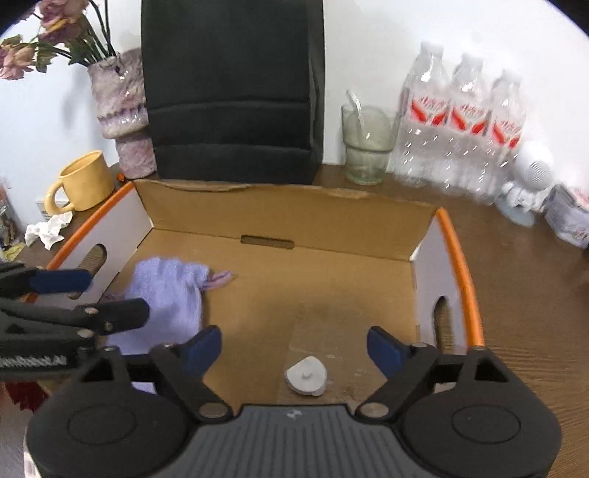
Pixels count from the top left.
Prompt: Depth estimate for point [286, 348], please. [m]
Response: 0.207 m

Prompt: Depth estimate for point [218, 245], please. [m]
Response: 0.291 m

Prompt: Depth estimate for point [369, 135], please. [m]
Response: 0.363 m

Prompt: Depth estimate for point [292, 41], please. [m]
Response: 0.227 m

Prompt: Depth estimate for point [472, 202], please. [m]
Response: 0.365 m

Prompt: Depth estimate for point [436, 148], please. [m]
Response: 0.335 m

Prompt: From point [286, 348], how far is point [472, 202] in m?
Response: 0.371 m

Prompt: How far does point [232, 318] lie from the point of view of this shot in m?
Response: 0.227 m

